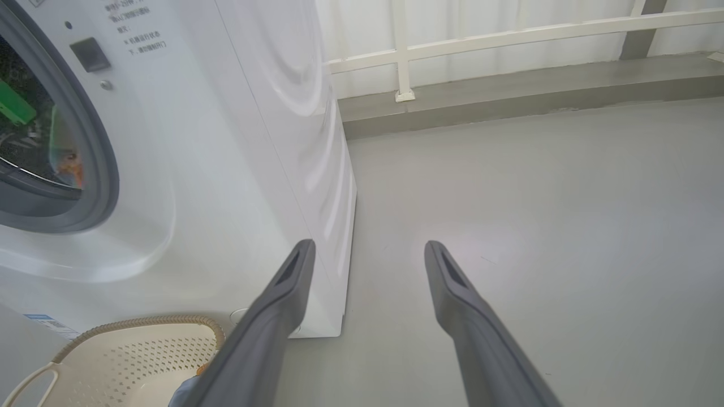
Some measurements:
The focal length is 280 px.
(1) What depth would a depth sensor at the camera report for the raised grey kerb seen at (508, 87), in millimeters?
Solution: 1016 millimeters
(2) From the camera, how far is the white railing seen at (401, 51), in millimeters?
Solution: 1007 millimeters
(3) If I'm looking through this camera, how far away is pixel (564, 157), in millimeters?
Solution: 770 millimeters
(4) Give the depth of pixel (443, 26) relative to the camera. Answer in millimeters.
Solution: 978 millimeters
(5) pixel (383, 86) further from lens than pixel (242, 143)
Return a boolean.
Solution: True
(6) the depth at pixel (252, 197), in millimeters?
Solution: 271 millimeters
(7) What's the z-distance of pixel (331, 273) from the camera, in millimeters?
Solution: 474 millimeters
